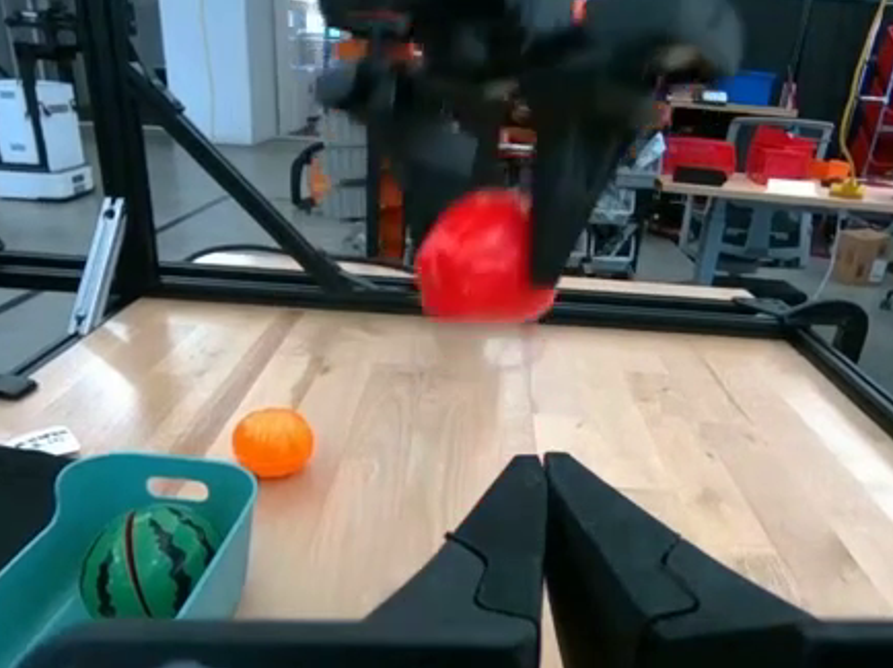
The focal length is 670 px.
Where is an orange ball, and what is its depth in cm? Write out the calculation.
Pixel: (272, 434)
Opposite edges: (233, 443), (313, 443)
Apparent size = 313 − 233 = 80 px
True size ≈ 5.1 cm
Distance = focal length × true size ÷ apparent size = 670 × 5.1 ÷ 80 = 42.7 cm
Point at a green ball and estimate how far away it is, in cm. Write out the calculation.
Pixel: (153, 549)
Opposite edges: (85, 562), (208, 562)
Apparent size = 208 − 85 = 123 px
True size ≈ 5.3 cm
Distance = focal length × true size ÷ apparent size = 670 × 5.3 ÷ 123 = 28.9 cm
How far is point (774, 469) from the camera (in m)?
0.492
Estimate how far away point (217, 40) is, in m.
4.787
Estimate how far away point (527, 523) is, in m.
0.077
